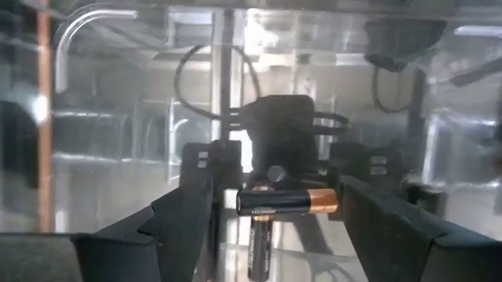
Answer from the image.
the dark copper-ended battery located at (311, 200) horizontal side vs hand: right
